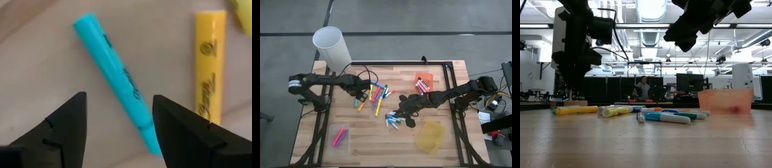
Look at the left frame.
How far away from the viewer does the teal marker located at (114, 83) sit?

6.2 inches

